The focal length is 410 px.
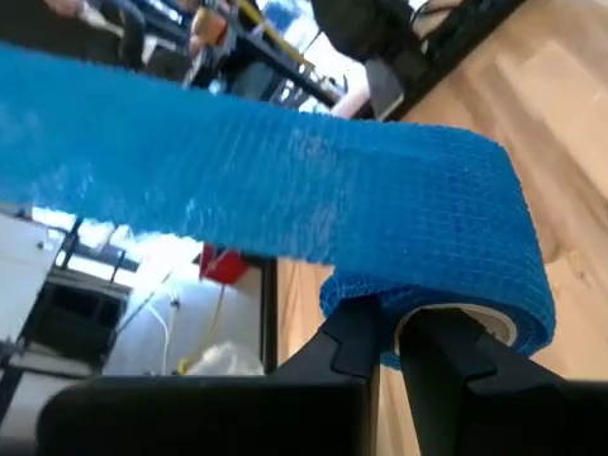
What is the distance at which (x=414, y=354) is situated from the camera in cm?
8.0

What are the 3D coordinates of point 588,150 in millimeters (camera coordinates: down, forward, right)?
(-66, 323, 240)

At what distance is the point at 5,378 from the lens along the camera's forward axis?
275.1 centimetres

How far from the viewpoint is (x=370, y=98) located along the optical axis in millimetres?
632

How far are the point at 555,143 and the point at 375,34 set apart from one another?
0.792 feet

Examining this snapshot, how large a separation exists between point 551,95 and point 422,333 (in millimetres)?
399

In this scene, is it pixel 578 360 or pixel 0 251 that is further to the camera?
pixel 0 251

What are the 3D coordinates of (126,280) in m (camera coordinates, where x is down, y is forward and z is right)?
(0.539, 4.350, -1.805)

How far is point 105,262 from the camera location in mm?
4267

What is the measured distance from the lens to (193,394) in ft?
0.117

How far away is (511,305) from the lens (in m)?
0.083

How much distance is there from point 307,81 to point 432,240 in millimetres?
2207

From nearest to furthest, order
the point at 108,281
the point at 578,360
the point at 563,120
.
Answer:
the point at 578,360, the point at 563,120, the point at 108,281

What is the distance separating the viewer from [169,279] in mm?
3897

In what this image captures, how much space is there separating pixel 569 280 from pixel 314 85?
6.793ft

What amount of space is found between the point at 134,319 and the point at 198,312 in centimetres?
167.3

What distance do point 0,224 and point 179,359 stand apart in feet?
6.647

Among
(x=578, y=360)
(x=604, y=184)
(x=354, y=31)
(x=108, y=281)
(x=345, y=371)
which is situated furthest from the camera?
(x=108, y=281)

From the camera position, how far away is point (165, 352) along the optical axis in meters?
3.282

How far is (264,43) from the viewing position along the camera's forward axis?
2.060 m

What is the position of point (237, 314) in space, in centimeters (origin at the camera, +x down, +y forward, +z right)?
(52.0, 249.4, -39.2)

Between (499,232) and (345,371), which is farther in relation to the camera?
(499,232)
